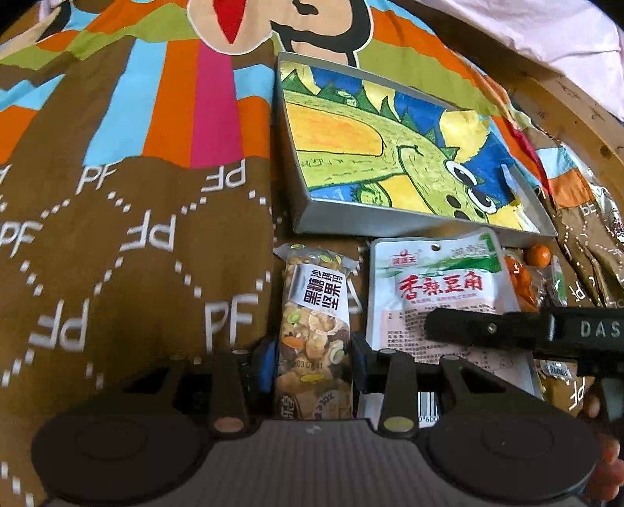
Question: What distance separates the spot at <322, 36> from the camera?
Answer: 30.9 centimeters

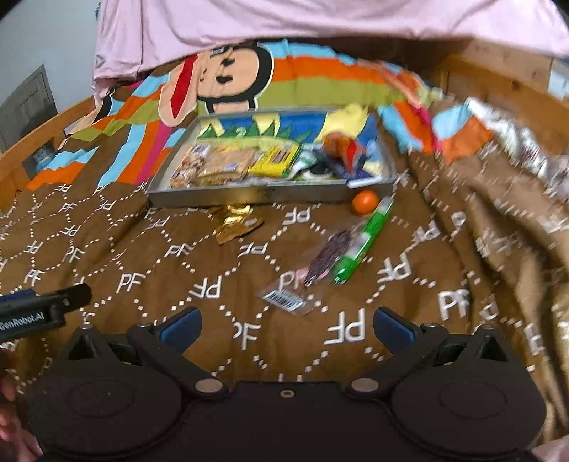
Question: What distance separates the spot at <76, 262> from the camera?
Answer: 27.9 centimeters

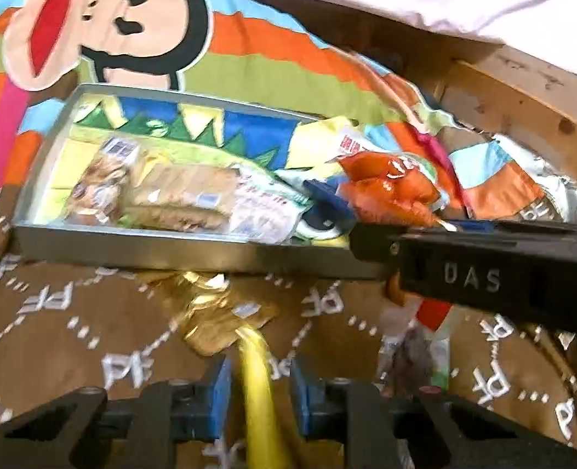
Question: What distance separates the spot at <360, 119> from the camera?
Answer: 57.9 centimeters

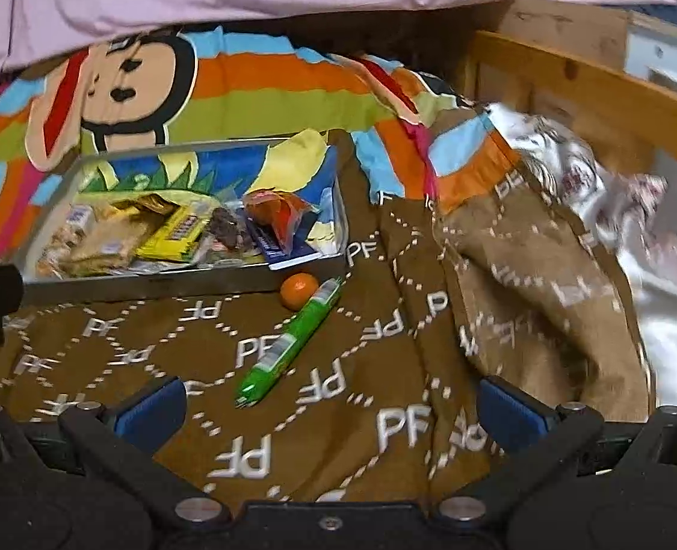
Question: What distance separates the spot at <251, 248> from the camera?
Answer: 40.6 centimeters

